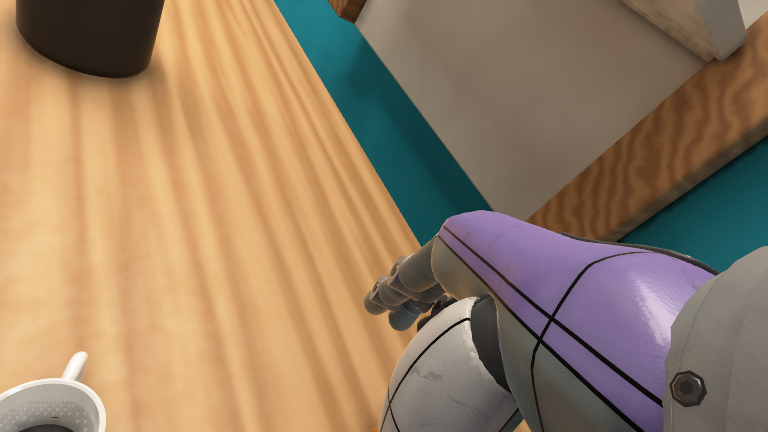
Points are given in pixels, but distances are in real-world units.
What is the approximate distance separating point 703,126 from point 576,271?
93.0cm

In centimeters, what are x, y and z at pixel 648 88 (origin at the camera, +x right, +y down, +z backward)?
(63.0, -30.4, -93.4)

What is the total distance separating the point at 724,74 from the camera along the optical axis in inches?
29.26

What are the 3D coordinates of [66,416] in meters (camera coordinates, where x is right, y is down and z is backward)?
(-0.274, 0.173, -0.338)

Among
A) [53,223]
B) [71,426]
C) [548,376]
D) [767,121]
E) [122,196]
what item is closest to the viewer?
[548,376]

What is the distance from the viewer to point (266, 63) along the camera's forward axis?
1.019m

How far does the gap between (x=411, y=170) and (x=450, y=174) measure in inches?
8.78

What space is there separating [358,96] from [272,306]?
1700mm

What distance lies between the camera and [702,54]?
0.822 meters

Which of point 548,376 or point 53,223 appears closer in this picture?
point 548,376

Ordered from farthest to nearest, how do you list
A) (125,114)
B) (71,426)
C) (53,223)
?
(125,114) > (53,223) > (71,426)

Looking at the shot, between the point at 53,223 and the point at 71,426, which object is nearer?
the point at 71,426

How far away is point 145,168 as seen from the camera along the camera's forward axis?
0.591 metres

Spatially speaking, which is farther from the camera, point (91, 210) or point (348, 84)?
point (348, 84)

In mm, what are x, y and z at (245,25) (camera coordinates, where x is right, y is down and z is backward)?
(-388, -534, -1099)

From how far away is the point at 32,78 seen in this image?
23.10 inches

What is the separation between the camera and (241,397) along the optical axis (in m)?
0.453

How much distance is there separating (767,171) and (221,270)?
3.516 ft

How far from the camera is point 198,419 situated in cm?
41.6

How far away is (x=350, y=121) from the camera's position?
212.2 cm

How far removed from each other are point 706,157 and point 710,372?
0.939 meters

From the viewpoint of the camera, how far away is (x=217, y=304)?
0.512 metres

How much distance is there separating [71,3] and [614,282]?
2.548ft
